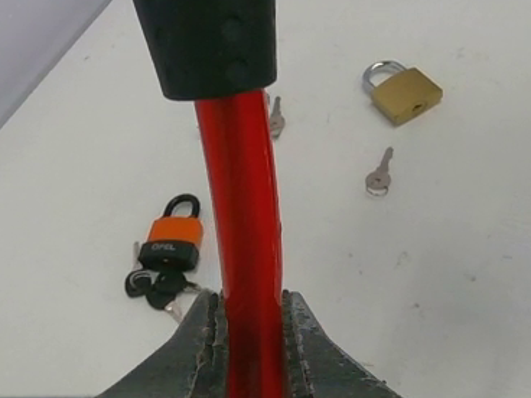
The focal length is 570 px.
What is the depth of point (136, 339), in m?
0.432
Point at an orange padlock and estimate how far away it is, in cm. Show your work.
Location: (173, 242)
Opposite edges: (150, 227), (201, 238)
Size in the image = √((201 - 150)² + (238 - 227)²) = 52 px
Real size ≈ 4.4 cm
Depth = focal length · real size / size in the image = 570 · 4.4 / 52 = 48.2 cm
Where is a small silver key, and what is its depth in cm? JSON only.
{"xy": [378, 180], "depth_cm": 45.7}
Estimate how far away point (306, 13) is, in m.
0.597
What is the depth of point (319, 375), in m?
0.089
